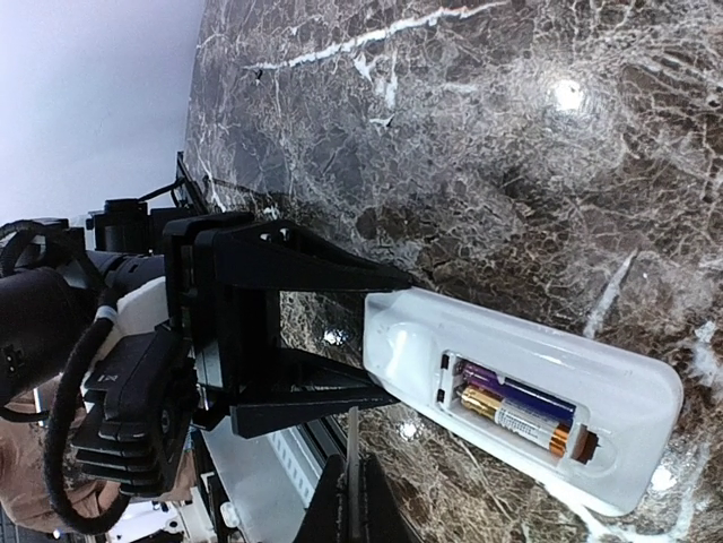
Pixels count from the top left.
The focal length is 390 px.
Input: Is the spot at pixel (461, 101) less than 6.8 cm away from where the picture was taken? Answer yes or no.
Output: no
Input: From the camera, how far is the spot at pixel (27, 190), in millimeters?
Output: 495 mm
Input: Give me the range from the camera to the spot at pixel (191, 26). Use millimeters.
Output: 483 mm
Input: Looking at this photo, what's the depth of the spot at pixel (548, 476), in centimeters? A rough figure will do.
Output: 10 cm
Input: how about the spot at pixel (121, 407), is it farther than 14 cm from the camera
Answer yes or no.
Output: no
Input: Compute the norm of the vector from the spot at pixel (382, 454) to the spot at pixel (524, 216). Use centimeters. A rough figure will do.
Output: 15 cm
